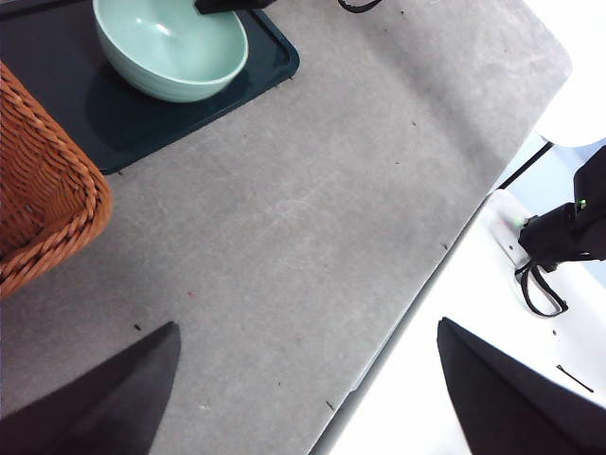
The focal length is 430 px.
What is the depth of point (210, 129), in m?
0.397
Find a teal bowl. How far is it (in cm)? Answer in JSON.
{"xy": [180, 54], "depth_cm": 41.1}
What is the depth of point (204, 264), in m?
0.342
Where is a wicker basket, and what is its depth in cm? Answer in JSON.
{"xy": [55, 196], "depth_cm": 27.8}
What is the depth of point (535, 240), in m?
0.506
